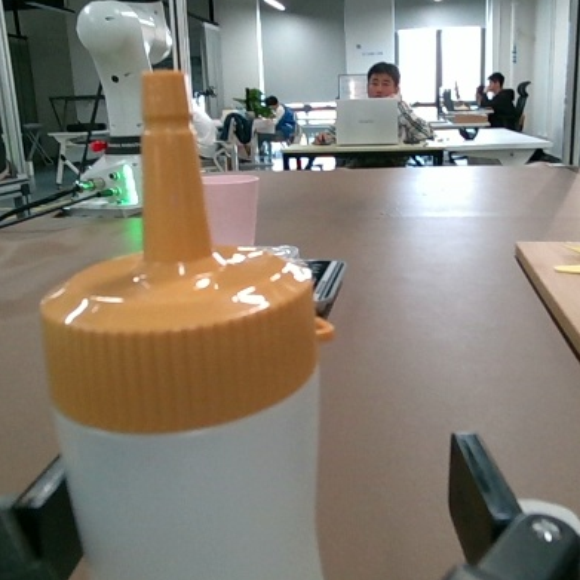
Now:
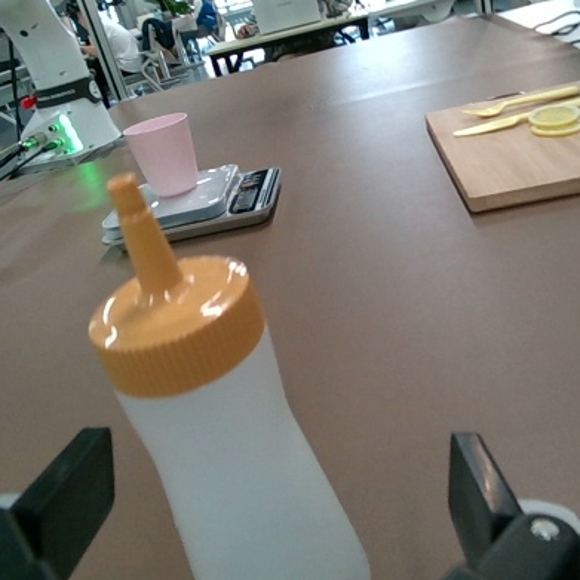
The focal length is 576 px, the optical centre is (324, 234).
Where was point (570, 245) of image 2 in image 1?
out of view
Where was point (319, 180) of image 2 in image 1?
[387, 285]
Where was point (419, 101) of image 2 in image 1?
[504, 230]
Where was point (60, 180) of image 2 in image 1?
[104, 228]
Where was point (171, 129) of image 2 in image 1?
[237, 188]
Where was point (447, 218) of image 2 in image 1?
[551, 362]
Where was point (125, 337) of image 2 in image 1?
moved
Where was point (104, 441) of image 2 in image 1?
on the gripper
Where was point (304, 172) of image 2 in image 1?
[370, 274]
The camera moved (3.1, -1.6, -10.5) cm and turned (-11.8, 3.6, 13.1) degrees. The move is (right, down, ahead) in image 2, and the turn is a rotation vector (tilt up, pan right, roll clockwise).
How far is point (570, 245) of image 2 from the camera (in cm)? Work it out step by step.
Match in image 1: out of view, so can't triangulate
Depth by eye ≈ 45.2 cm
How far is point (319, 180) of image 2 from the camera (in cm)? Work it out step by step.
Match in image 1: (387, 285)
Lens distortion: small
Without the rotation = (387, 285) rotated by (11.8, -3.6, -13.1) degrees = (347, 155)
Disparity in x = 347 − 319 = 28 px
Pixels from centre = 347 − 324 = 23 px
Depth = (focal length × move right − pixels from centre × move ahead) / disparity = (576 × 3.1 − 23 × (-10.5)) / 28 = (1785.6 − (-241.5)) / 28 = 2027.1 / 28 = 72.4 cm
